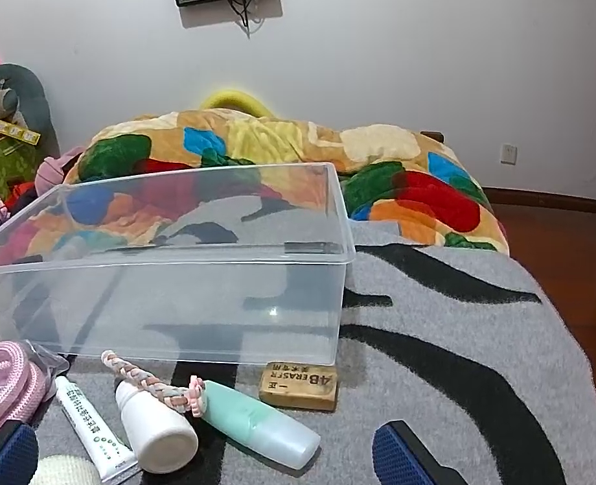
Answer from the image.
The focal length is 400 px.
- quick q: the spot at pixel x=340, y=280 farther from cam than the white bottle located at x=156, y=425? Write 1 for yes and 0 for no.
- 1
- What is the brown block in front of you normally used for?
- Rubbing out pencil marks.
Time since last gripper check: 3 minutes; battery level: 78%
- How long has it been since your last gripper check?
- It has been 3 minutes since my last gripper check.
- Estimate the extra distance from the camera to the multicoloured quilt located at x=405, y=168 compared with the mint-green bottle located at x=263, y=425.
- About 0.59 m.
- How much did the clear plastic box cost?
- I can't tell from the photo.
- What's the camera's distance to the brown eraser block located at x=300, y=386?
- About 0.19 m.
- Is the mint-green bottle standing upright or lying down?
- Lying down.
